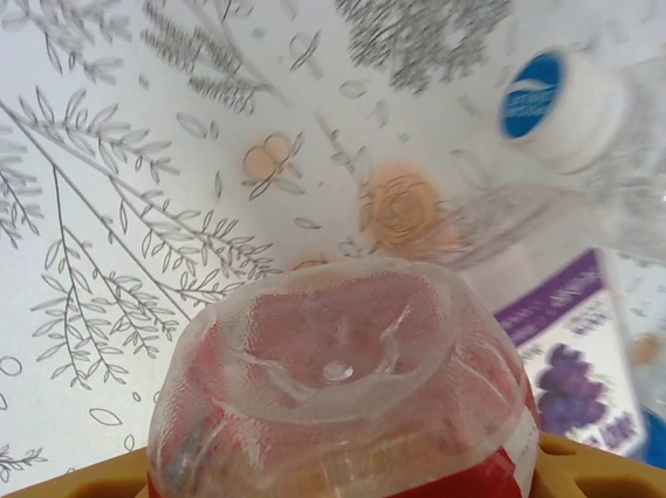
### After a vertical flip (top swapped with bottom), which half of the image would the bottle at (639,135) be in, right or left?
right

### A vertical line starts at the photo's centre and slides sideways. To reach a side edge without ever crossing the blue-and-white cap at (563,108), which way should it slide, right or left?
left

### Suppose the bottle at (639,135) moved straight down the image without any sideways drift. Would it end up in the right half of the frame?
yes

